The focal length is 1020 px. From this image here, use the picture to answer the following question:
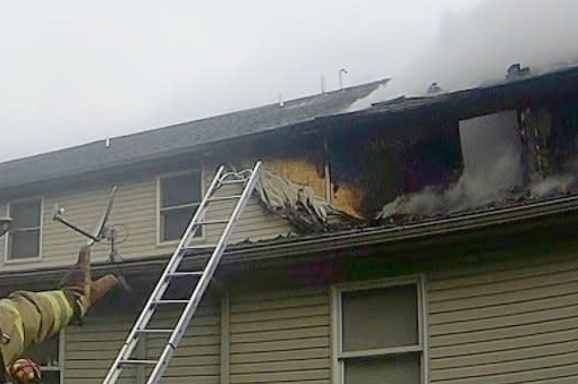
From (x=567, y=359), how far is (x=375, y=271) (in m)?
1.44

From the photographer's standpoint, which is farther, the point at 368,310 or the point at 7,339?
the point at 368,310

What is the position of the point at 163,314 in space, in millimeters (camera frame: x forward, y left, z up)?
(8060, 987, -963)

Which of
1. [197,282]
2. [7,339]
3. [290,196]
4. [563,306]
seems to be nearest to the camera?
[7,339]

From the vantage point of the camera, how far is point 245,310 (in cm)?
821

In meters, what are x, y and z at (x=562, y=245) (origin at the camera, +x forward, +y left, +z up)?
(6.77, -1.78, -0.34)

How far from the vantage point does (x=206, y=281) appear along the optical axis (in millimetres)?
7293

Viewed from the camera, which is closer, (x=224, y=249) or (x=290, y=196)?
(x=224, y=249)

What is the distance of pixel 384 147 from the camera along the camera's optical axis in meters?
10.4

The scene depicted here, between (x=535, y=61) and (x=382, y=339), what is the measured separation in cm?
505

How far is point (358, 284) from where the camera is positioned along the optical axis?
748 centimetres

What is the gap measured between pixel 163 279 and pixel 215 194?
322 centimetres

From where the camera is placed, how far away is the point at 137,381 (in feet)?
26.8

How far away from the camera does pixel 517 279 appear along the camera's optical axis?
692 centimetres

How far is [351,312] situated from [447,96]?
340 centimetres

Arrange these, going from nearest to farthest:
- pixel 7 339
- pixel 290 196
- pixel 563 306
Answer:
1. pixel 7 339
2. pixel 563 306
3. pixel 290 196

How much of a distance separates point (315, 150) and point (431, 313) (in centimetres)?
368

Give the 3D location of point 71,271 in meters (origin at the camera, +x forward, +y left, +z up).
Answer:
(4.10, 0.87, -0.32)

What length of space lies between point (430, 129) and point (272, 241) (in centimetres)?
306

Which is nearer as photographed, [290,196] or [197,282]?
[197,282]

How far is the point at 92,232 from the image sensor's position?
11.8 m

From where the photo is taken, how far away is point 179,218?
441 inches

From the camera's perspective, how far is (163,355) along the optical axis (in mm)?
6593
